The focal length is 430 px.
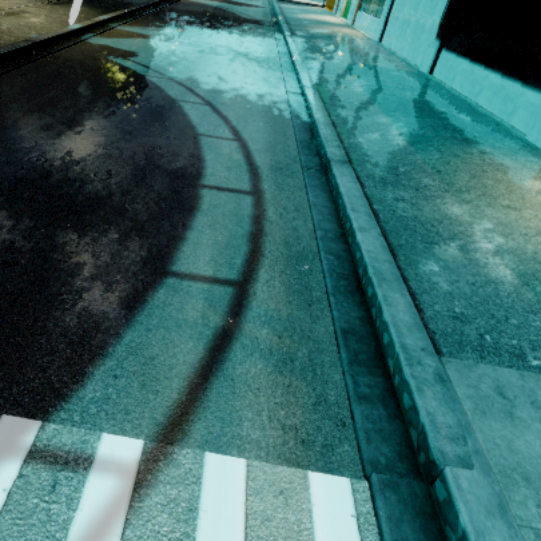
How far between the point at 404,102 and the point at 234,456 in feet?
38.2

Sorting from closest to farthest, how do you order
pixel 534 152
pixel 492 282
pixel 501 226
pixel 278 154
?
pixel 492 282 → pixel 501 226 → pixel 278 154 → pixel 534 152

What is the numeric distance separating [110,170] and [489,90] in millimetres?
11815

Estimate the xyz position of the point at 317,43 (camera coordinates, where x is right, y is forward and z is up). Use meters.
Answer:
(2.39, 21.06, 11.73)

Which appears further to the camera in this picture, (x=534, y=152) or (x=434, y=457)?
(x=534, y=152)

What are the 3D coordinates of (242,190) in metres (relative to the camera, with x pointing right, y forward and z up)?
(-0.43, 6.19, 1.20)

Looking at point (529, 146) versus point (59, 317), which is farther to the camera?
point (529, 146)

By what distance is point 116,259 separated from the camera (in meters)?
4.36

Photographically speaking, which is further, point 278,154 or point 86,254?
point 278,154

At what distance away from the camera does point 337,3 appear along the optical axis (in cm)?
3494

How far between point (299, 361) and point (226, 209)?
2518 millimetres

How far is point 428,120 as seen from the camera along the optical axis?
10927 millimetres

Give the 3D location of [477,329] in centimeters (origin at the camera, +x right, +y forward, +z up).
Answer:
(220, 516, -58)

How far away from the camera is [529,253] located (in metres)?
6.47

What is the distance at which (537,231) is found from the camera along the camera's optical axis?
22.7ft

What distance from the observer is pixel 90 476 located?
274 centimetres

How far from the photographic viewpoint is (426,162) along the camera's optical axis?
8.85m

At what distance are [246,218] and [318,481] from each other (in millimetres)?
3266

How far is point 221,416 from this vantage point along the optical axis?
3299 mm

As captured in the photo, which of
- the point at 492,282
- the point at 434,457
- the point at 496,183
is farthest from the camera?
the point at 496,183

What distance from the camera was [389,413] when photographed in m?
3.62

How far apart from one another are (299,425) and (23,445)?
75.2 inches

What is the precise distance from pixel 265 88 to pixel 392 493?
10.4 metres
